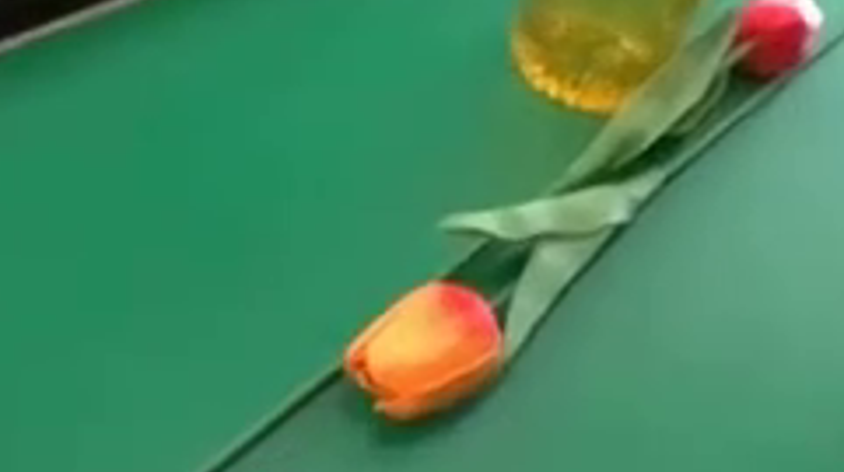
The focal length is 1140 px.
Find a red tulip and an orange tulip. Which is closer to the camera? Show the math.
Red tulip: pixel (775, 29), depth: about 45.2 cm
Orange tulip: pixel (425, 347), depth: about 32.7 cm
Depths: 32.7 < 45.2
Closer to the camera: orange tulip
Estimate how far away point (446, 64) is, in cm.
42.8
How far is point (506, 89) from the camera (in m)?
0.429
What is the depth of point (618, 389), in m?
0.368
